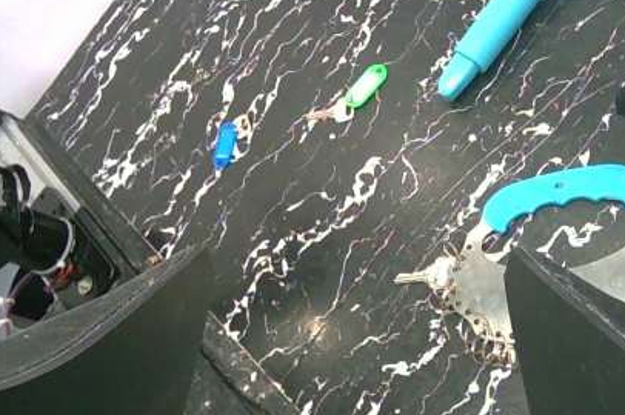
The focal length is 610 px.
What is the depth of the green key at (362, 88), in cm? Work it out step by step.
Actual size: about 5.0 cm
Edges: (347, 104), (386, 66)
Size in pixels = sqrt((386 - 347)^2 + (104 - 66)^2) = 54 px
Depth = focal length * actual size / size in pixels = 610 * 5.0 / 54 = 56.5 cm
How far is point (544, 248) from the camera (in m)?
0.431
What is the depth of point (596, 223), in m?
0.420
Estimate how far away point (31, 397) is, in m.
0.069
